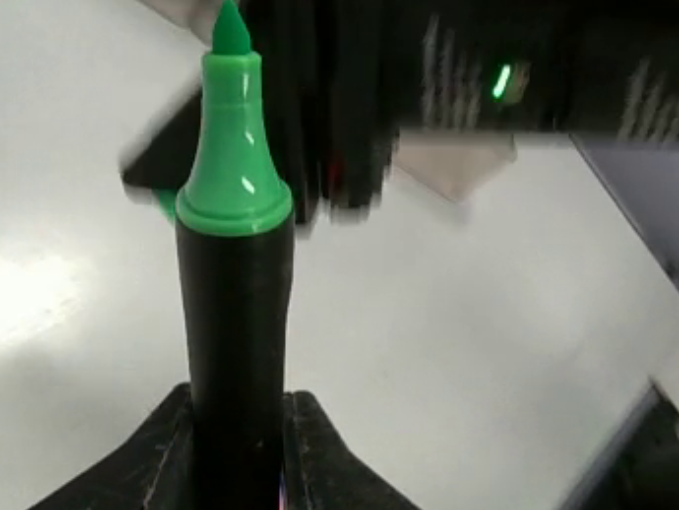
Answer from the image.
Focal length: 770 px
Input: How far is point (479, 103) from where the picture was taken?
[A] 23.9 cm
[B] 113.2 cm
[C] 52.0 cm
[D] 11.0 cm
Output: [A] 23.9 cm
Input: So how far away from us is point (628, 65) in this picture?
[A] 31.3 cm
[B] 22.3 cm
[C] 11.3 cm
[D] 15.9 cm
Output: [B] 22.3 cm
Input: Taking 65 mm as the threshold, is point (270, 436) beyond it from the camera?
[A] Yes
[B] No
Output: [A] Yes
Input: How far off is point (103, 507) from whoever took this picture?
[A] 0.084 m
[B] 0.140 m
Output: [A] 0.084 m
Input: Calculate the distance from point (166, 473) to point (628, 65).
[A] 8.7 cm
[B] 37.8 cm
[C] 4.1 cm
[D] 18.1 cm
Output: [D] 18.1 cm
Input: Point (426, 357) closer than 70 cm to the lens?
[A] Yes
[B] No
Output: [A] Yes
